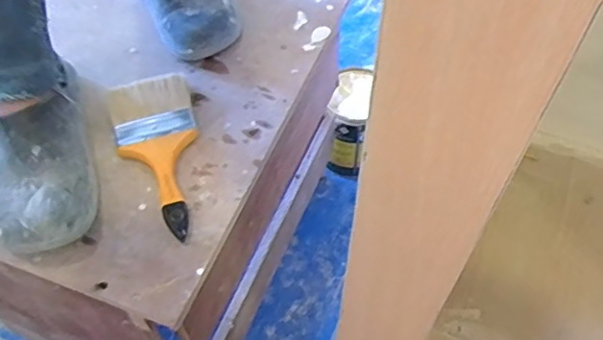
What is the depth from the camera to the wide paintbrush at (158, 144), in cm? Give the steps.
Opposite edges: (147, 78), (182, 242)
True size parallel to the image plane ≈ 20.1 cm
Size in the image = √((182 - 147)² + (242 - 78)²) = 168 px
Focal length ≈ 590 px
Distance from the camera = focal length · true size / size in the image = 590 · 20.1 / 168 = 70.6 cm
